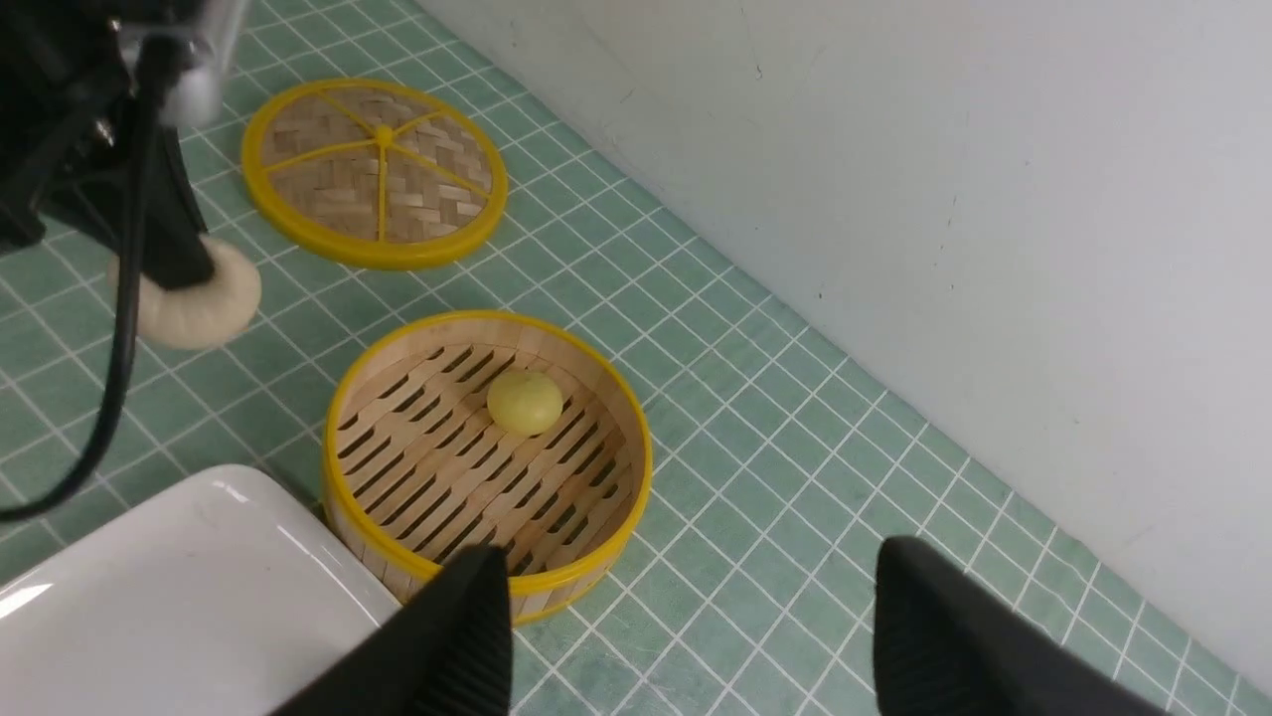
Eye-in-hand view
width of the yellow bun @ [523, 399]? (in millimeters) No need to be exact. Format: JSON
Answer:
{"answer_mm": 54}
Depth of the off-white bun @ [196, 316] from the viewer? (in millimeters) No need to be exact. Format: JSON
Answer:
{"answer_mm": 408}
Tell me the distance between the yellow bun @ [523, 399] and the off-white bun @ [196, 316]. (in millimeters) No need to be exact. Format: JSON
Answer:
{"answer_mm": 268}
